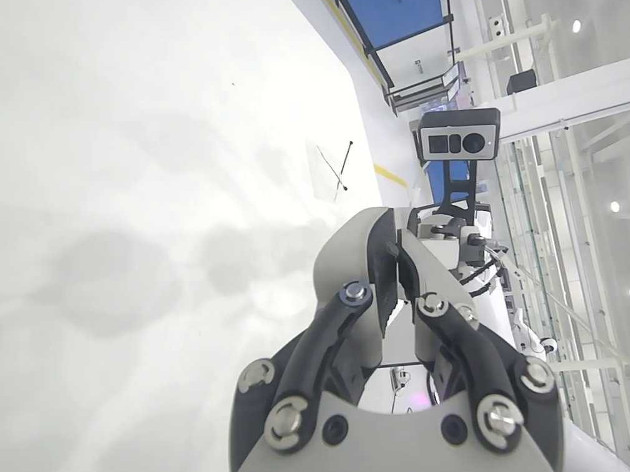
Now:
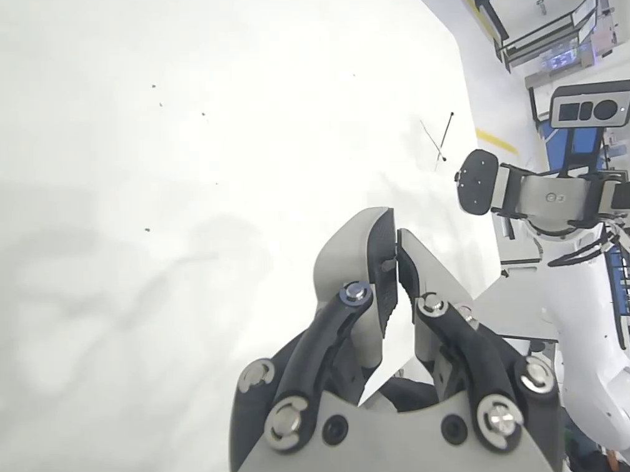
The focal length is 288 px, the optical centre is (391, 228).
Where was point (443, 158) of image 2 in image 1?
[343, 187]
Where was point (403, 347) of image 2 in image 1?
hidden
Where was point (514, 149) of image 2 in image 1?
[404, 183]
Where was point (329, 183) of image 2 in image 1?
[204, 209]
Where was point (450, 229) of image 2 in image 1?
hidden
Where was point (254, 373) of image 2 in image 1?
on the gripper
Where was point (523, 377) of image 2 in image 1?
on the gripper
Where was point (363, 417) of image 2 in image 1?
on the gripper
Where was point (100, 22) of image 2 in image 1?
out of view
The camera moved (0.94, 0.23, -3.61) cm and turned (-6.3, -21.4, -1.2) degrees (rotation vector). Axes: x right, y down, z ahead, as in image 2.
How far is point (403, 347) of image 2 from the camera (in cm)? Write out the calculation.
In image 1: hidden, so can't triangulate
Depth ≈ 36.4 cm
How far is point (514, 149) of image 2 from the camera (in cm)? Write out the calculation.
In image 1: (404, 183)
Lens distortion: small
With the camera's turn undone = (404, 183) rotated by (6.3, 21.4, 1.2) degrees = (523, 145)
Disparity in x = 523 − 514 = 9 px, too small to triangulate
Depth ≈ 323.7 cm
